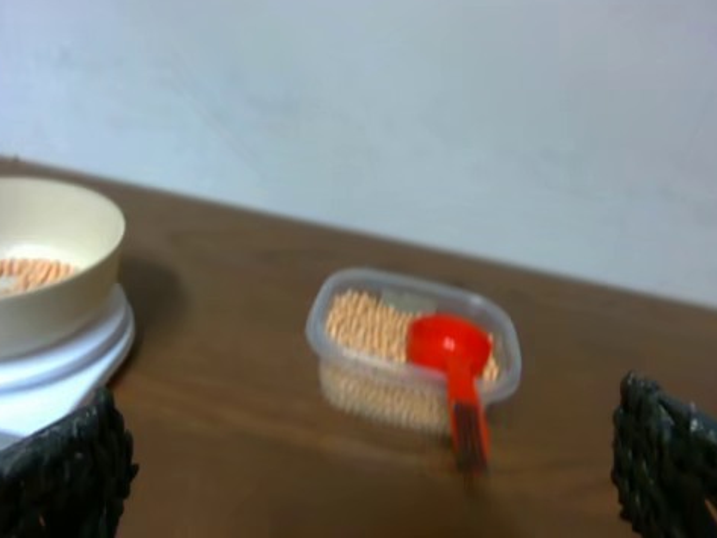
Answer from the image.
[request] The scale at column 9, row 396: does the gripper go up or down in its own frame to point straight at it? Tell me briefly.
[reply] Shift down.
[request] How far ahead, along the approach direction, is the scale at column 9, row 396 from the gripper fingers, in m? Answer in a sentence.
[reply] Moving straight along its axis, the tool tip reaches the level of the scale at column 9, row 396 after 0.174 metres.
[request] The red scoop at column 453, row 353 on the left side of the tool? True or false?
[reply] False.
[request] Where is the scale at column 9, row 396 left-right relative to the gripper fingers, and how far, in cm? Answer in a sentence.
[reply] The side offset from the fingertips to the scale at column 9, row 396 works out to 22.5 centimetres to the left.
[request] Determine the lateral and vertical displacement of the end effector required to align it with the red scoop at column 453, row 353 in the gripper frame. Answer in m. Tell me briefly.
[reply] Shift 0.068 metres to the right and 0.145 metres down.
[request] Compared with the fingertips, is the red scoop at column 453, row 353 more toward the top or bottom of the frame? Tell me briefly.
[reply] The red scoop at column 453, row 353 is nearer the top of the frame than the fingertips.
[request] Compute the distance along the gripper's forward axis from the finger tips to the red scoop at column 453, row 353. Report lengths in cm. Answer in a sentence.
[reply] Measured along the approach axis, the fingertips are short of the red scoop at column 453, row 353 by 23.7 centimetres.
